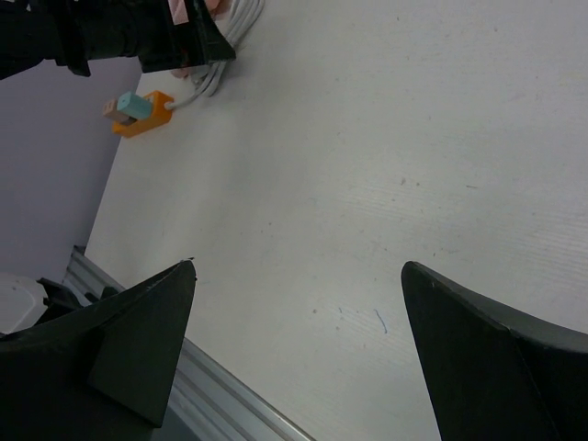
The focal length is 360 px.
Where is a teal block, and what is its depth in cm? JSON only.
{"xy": [131, 105], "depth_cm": 59.6}
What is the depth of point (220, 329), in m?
0.462
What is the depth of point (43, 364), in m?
0.064
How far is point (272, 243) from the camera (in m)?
0.435
